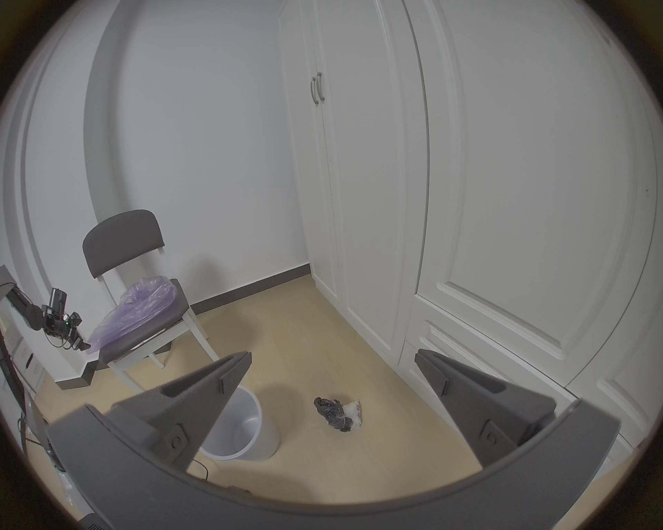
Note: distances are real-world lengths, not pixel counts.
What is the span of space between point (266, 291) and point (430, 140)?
129.2 centimetres

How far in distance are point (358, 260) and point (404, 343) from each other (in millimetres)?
321

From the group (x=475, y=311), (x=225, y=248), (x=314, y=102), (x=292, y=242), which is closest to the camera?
(x=475, y=311)

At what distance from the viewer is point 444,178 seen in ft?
0.884

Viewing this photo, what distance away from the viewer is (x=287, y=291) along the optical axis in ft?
4.171

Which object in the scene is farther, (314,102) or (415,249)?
(314,102)

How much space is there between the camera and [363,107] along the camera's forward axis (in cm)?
35.4

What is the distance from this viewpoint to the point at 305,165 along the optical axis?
748mm

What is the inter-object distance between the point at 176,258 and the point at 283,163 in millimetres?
908

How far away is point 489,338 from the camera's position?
26.7 cm

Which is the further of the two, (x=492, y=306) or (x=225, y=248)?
(x=225, y=248)

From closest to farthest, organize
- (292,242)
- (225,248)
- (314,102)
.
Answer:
(314,102) < (225,248) < (292,242)

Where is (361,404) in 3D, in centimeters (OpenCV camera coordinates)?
(11.5, 52.1, 56.4)

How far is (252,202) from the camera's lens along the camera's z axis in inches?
40.49

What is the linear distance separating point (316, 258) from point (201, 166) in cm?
86.9

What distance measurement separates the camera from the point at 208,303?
1098 mm

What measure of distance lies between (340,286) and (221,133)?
109.0 cm

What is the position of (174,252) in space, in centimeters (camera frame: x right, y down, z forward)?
(-96.8, -8.3, 88.1)

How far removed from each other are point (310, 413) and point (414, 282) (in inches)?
23.57

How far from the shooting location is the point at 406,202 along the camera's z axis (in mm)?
366

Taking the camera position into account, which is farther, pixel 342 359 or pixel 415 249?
pixel 342 359

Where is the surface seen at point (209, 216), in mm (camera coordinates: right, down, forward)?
(-732, -295, 929)

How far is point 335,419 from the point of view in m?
0.445
